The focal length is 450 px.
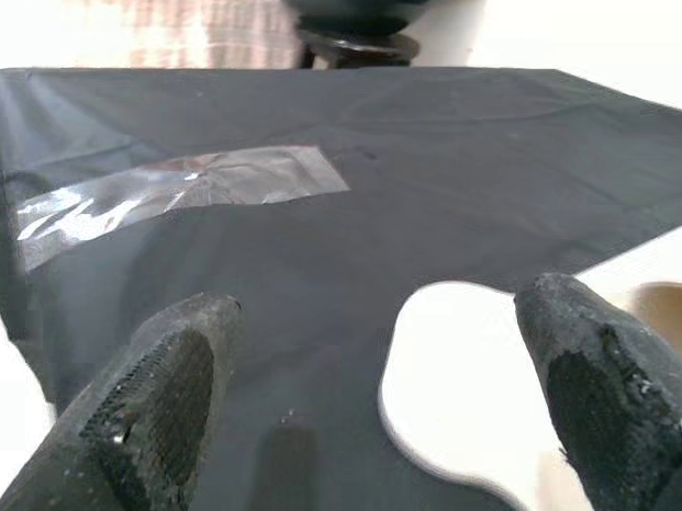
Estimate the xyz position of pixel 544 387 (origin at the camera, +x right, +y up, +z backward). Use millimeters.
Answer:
(41, -26, -89)

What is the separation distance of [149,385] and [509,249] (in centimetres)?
26.2

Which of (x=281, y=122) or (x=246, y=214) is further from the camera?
(x=281, y=122)

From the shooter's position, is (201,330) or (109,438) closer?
(109,438)

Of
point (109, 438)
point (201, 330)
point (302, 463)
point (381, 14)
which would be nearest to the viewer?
point (109, 438)

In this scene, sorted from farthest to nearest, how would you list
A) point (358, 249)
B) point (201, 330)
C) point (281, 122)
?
point (281, 122) → point (358, 249) → point (201, 330)

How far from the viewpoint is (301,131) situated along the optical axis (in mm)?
392

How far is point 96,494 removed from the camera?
0.189ft

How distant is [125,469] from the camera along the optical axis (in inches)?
2.34

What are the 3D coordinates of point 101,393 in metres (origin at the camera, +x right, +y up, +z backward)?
(-0.035, -0.020, -0.065)

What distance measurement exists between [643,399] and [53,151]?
1.130ft

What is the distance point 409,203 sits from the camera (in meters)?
0.32

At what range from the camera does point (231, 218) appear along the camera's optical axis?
0.867 feet

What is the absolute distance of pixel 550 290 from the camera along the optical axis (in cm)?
9.0

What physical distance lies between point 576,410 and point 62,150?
1.099 feet

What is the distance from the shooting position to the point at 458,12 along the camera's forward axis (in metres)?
0.93

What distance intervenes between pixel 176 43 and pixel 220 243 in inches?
33.65

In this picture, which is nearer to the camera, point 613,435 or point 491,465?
point 613,435

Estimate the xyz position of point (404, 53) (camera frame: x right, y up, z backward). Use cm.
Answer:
(12.6, 40.1, -87.7)

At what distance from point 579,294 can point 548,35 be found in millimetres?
901

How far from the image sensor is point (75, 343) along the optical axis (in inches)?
7.14

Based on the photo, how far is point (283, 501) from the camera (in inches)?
5.83

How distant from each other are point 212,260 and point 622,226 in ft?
0.98
